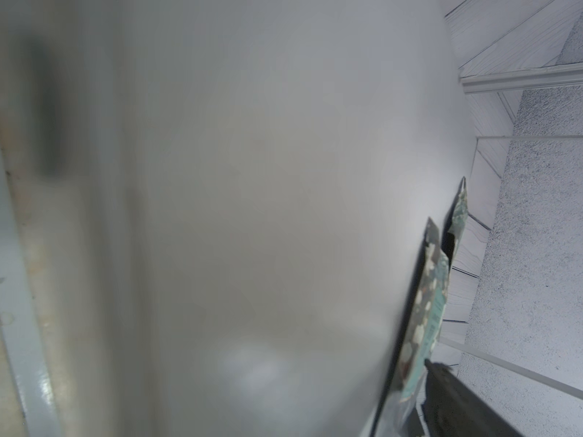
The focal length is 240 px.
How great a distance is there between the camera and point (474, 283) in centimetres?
63.7

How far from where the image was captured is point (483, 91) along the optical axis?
0.603 m

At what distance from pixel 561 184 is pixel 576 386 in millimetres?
453

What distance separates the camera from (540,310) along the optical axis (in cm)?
55.2

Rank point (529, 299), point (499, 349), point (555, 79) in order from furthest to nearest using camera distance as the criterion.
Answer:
point (499, 349) → point (529, 299) → point (555, 79)

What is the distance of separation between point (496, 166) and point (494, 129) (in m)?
0.090

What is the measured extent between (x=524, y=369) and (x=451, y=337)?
0.171 metres

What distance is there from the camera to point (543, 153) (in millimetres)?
547

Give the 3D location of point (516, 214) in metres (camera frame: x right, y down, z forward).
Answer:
(0.568, -0.010, 0.579)

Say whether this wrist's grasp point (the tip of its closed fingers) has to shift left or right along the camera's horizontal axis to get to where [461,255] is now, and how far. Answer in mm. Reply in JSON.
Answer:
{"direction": "right", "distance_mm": 472}

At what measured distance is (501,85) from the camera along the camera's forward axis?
1.887 ft

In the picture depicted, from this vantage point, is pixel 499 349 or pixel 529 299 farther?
pixel 499 349

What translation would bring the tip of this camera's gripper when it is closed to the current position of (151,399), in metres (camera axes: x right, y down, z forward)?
(-0.033, -0.024, -0.046)

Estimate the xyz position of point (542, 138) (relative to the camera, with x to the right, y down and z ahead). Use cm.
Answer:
(59.5, -17.9, 54.6)

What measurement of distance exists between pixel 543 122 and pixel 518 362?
565 millimetres

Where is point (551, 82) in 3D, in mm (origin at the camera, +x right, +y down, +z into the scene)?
(581, -285, 522)

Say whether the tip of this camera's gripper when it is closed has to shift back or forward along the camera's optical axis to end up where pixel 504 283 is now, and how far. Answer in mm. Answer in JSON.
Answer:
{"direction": "forward", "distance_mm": 503}

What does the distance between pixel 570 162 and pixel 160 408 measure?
0.828 meters

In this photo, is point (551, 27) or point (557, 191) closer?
point (551, 27)

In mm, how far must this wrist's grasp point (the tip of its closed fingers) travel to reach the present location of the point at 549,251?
763

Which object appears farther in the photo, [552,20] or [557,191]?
[557,191]

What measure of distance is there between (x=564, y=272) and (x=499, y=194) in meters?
0.219

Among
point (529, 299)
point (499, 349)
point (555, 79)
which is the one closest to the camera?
point (555, 79)

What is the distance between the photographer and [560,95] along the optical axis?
20.76 inches

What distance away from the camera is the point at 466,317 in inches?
25.53

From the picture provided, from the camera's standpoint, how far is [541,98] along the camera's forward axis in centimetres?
54.7

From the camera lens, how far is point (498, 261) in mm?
603
